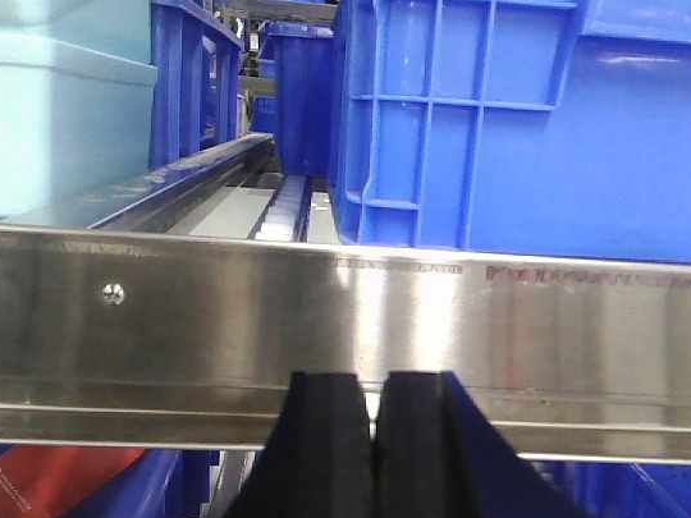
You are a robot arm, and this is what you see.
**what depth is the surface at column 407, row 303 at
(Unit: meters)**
0.280 m

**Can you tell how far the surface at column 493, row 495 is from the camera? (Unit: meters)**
0.076 m

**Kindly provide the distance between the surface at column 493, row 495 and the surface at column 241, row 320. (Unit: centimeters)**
20.9 cm

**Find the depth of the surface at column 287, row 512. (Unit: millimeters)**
77 mm

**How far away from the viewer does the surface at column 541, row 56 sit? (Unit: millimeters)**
313 mm

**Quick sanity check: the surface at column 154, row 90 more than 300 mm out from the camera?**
Yep

